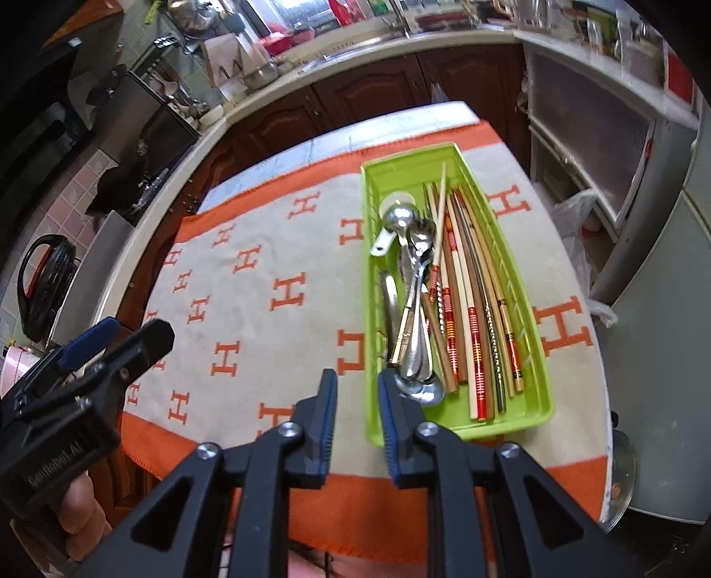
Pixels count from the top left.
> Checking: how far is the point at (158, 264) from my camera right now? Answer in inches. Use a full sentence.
The estimated depth of the point at (158, 264) from the camera is 20.5 in.
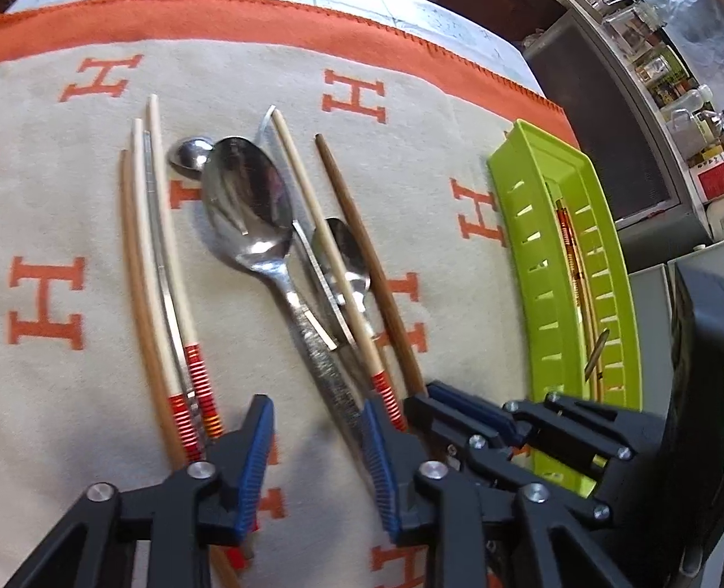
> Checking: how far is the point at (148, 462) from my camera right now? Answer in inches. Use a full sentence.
The estimated depth of the point at (148, 462) from the camera is 4.4 in.
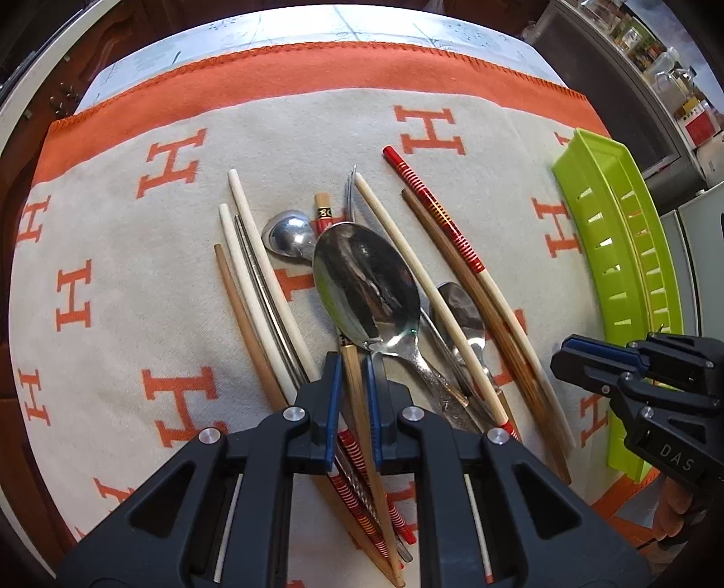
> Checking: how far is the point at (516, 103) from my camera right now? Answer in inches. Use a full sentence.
The estimated depth of the point at (516, 103) from the camera is 7.2 in.
